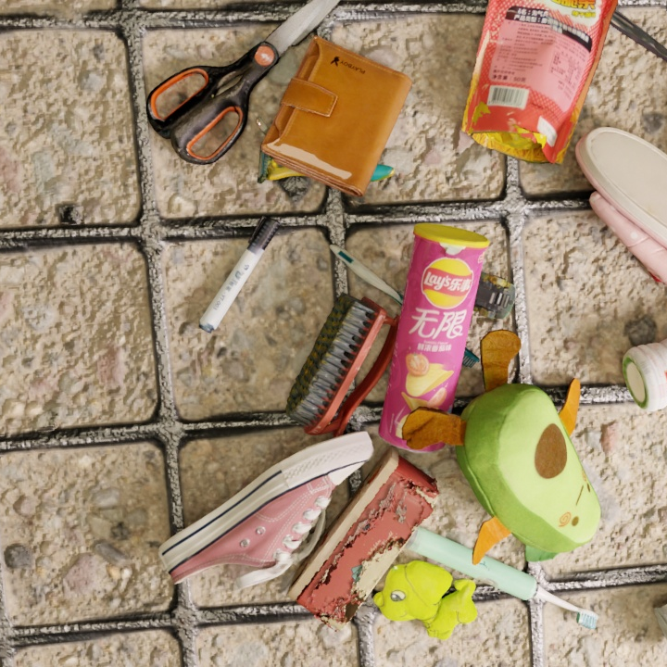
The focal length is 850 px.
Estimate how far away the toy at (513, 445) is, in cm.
82.8
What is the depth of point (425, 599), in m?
0.864
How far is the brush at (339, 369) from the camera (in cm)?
83.6
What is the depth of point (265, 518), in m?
0.778
